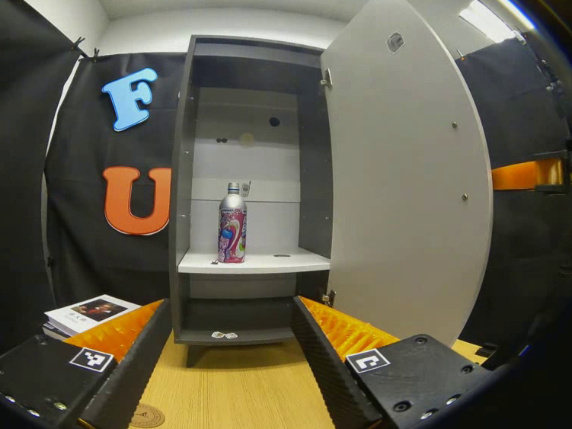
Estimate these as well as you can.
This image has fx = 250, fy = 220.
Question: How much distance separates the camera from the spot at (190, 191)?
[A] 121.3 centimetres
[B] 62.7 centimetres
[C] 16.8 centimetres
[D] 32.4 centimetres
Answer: B

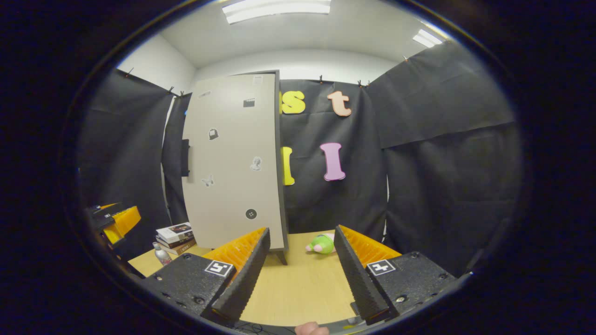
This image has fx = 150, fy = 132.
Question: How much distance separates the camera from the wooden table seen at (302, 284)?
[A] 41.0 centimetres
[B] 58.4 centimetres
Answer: A

